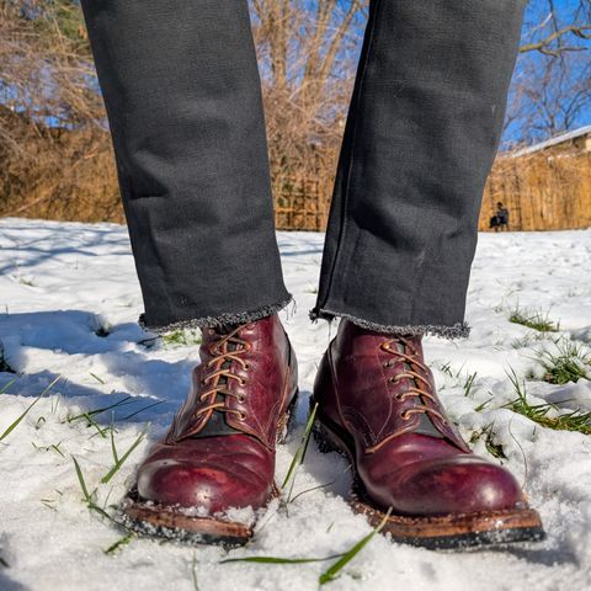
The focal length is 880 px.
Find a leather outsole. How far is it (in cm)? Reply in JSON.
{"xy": [437, 525], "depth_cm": 56.2}
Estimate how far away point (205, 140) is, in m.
0.63
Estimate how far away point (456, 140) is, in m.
0.65
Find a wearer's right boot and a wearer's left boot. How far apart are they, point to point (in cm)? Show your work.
Wearer's right boot: pixel (219, 438), depth ≈ 62.9 cm
Wearer's left boot: pixel (410, 448), depth ≈ 61.5 cm
Offset across the image ≈ 13.4 cm
Depth offset = 62.9 − 61.5 = 1.4 cm
Straight-line distance = √(offset across the image² + depth offset²) = √(13.4² + 1.4²) = 13.5 cm
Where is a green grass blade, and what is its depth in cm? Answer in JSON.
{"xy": [280, 559], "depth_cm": 53.4}
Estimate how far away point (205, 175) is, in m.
0.64
